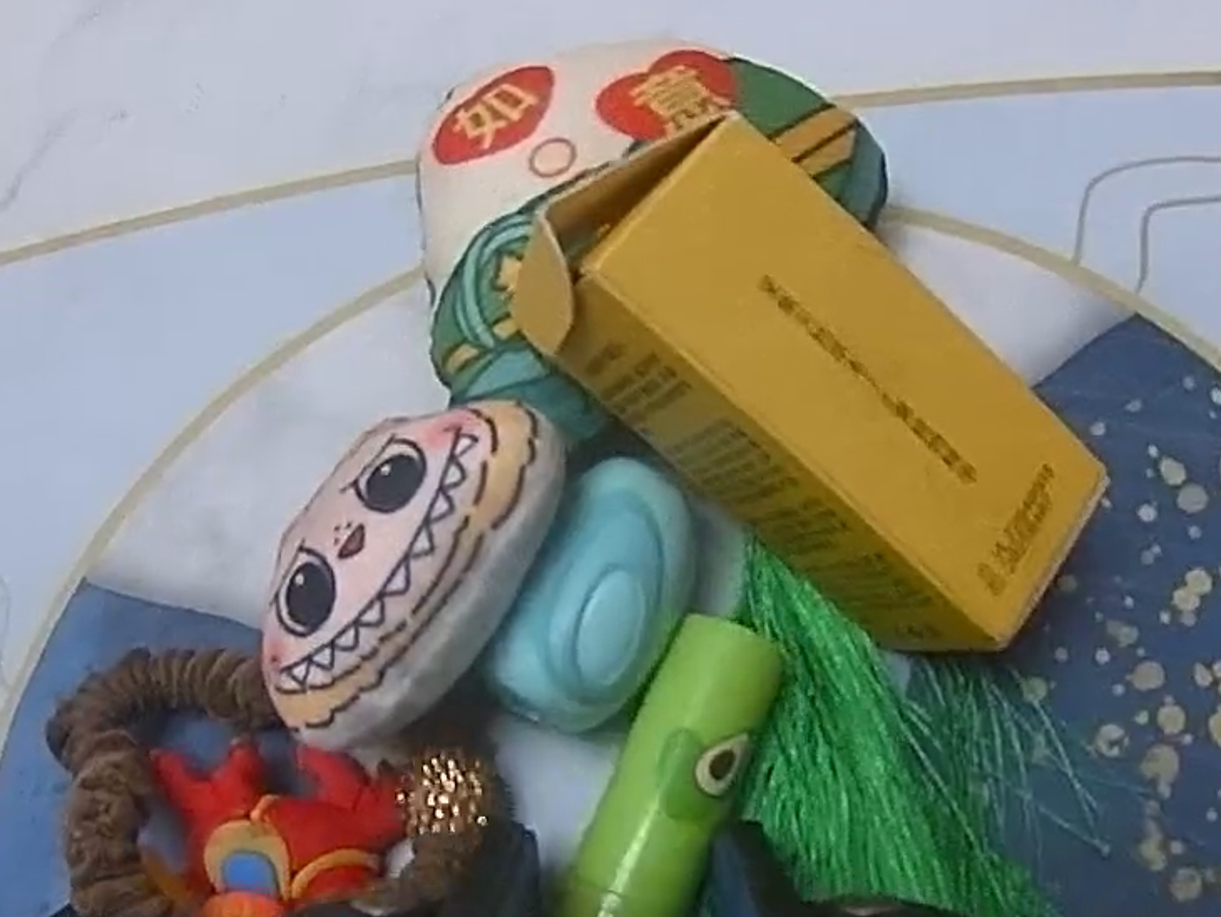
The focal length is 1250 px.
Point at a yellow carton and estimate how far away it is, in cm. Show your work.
Position in the image: (698, 281)
Edges: (584, 182), (1043, 592)
Apparent size = sqrt((1043 - 584)**2 + (592 - 182)**2) = 615 px
Actual size ~ 7.8 cm
Depth = focal length * actual size / apparent size = 1250 * 7.8 / 615 = 15.9 cm
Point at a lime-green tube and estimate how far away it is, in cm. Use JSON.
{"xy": [633, 886], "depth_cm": 15.2}
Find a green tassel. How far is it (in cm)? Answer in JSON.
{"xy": [873, 780], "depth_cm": 16.8}
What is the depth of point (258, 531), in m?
0.214
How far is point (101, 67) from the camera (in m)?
0.278
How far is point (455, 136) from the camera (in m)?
0.190
